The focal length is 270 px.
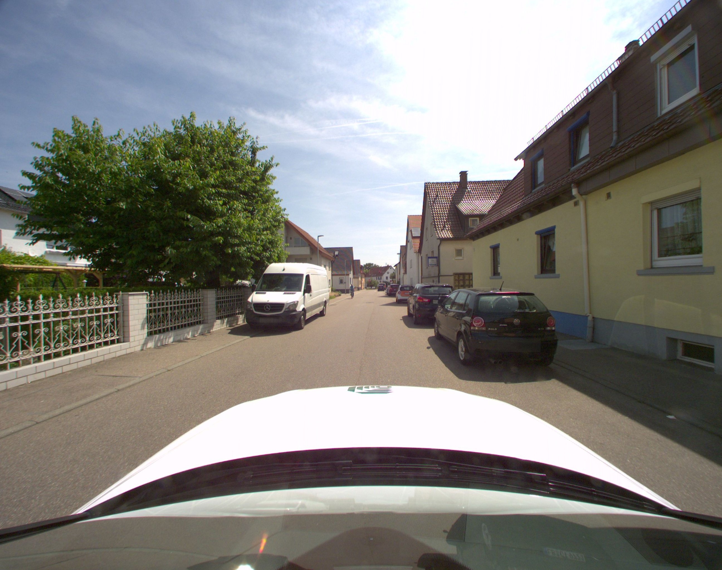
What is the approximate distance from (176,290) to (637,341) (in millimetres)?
11904

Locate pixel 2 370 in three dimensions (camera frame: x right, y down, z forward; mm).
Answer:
(-5716, 1342, 4241)

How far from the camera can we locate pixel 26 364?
14.9 ft

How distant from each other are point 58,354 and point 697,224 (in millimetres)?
11233

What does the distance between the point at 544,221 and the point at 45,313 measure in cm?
1179

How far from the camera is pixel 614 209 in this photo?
572cm

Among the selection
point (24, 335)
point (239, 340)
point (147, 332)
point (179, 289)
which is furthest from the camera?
point (179, 289)

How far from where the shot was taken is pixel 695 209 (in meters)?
4.28

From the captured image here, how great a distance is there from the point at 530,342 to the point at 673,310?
8.26 feet

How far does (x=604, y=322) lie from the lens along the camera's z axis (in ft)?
19.9

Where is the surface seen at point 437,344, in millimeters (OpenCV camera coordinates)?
(1814, 1538, 6833)

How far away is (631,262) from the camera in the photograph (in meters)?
5.37

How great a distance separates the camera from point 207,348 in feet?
23.1

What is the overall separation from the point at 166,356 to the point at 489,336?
6.88m

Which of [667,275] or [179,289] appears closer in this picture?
[667,275]

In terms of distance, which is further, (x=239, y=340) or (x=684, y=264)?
(x=239, y=340)

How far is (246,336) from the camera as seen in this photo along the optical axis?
8542mm

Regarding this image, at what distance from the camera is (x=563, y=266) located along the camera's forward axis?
7354 millimetres

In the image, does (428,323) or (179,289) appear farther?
(428,323)

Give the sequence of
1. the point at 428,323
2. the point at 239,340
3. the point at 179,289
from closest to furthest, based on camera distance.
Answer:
the point at 239,340, the point at 179,289, the point at 428,323

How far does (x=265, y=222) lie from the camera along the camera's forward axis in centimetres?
1134

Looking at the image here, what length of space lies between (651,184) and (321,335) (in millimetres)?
8267

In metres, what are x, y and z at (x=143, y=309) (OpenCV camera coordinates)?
(-5.45, 0.62, 6.61)
